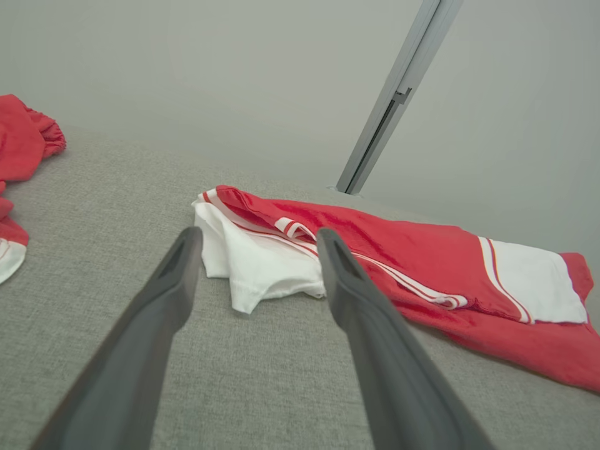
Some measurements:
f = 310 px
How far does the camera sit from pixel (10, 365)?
134 millimetres.

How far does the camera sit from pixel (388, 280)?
255 millimetres.

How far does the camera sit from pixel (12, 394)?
127 millimetres.

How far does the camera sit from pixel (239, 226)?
255 millimetres.

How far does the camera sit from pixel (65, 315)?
162 millimetres.

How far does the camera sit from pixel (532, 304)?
304 millimetres.

